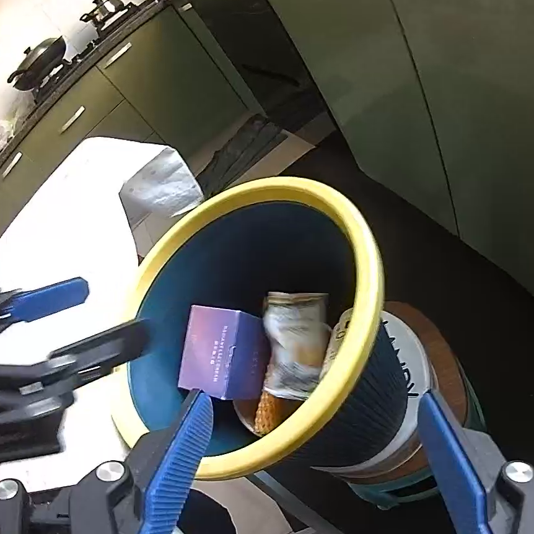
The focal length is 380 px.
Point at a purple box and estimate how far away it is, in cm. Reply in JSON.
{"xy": [227, 350], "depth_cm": 31.2}
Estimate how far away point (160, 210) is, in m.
0.575
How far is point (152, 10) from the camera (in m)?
1.100
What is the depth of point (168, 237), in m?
0.322
